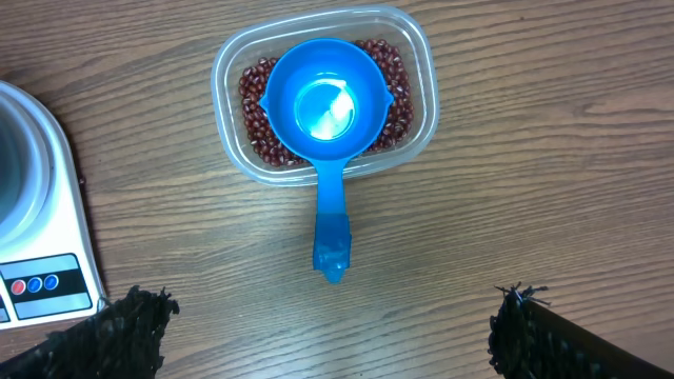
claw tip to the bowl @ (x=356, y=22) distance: 21.3 cm
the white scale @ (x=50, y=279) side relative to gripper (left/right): left
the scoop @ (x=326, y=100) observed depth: 27.5 cm
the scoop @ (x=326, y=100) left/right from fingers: left by 0.7 cm
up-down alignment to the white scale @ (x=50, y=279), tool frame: down by 12.6 cm
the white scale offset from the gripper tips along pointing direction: 16.4 cm
